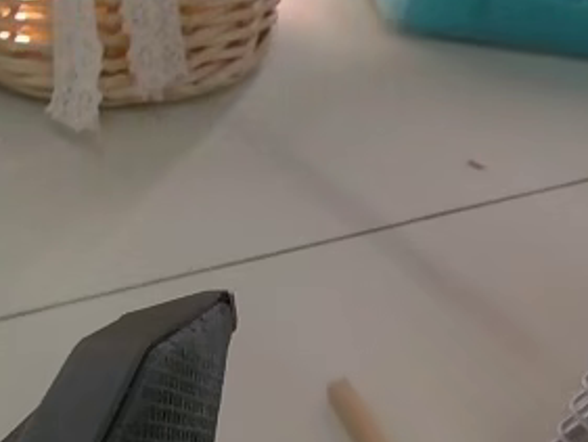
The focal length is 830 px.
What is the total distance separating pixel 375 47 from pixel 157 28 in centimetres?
16.6

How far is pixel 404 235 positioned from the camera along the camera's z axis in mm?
349

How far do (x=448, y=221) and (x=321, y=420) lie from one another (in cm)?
12.9

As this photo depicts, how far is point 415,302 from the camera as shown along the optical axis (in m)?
0.315

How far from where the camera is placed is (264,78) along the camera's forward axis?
44.0 centimetres

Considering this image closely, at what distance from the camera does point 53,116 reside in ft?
1.210

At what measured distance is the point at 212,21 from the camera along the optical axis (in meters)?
0.390

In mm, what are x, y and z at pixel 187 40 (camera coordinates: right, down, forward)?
(-46, -80, 384)

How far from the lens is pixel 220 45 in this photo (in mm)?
402

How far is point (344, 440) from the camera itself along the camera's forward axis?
0.261 meters

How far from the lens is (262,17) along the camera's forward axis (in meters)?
0.438

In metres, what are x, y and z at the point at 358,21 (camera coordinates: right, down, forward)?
(0.041, -0.122, 0.516)

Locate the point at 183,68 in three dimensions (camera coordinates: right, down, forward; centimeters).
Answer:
(-4.8, -6.8, 38.3)

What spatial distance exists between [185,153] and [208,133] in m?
0.021

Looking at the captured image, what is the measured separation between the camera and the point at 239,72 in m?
0.424
